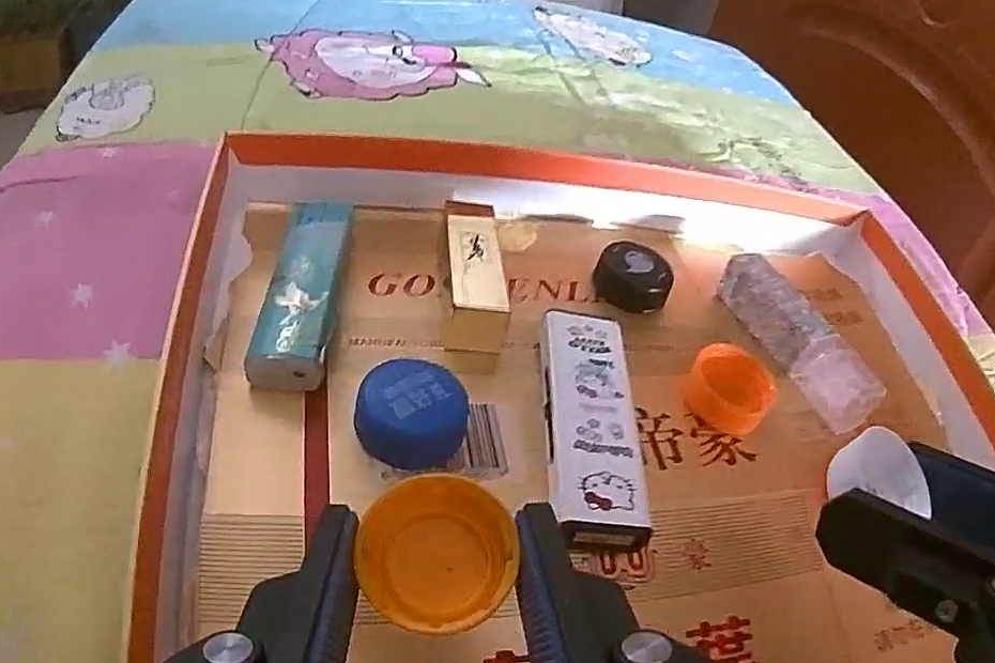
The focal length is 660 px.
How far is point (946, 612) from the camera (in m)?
0.092
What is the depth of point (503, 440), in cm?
18.1
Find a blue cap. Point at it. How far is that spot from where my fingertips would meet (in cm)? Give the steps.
Where the fingertips would meet: pixel (439, 526), depth: about 13.1 cm
Blue cap: pixel (413, 405), depth: about 16.7 cm
Ahead = object depth - fingertip depth = 16.7 - 13.1 = 3.6 cm
Right of the fingertips: about -0.7 cm
Down from the fingertips: about -2.2 cm
Straight-line distance = sqrt(ahead^2 + right^2 + down^2) = sqrt(3.6^2 + (-0.7)^2 + (-2.2)^2) = 4.3 cm
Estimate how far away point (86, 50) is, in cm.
140.5
